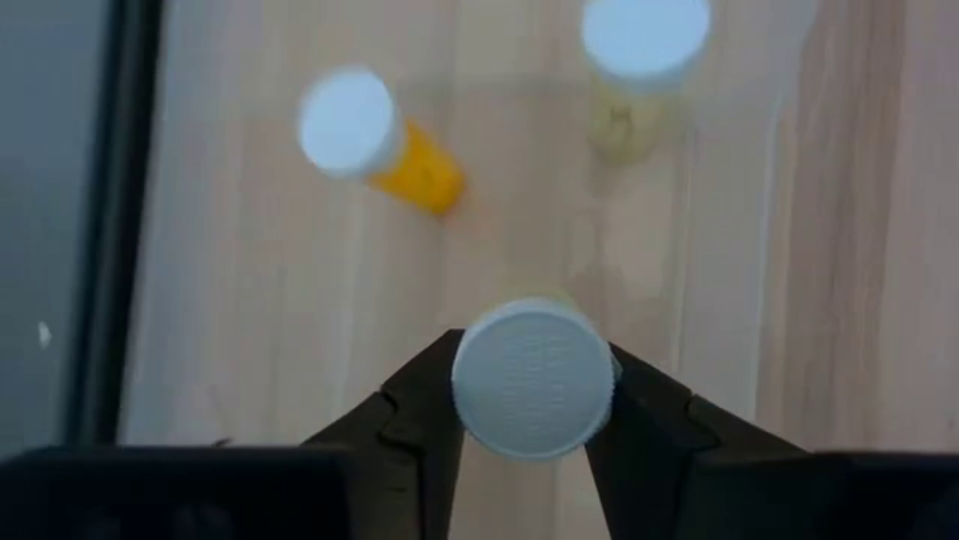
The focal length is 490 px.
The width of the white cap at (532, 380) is 2.6 centimeters.
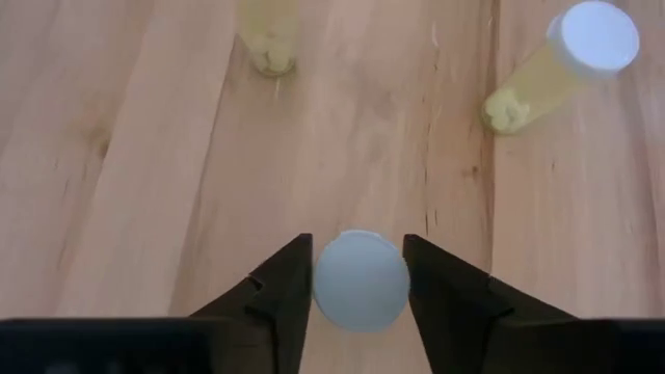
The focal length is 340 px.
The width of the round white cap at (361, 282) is 2.5 centimeters.
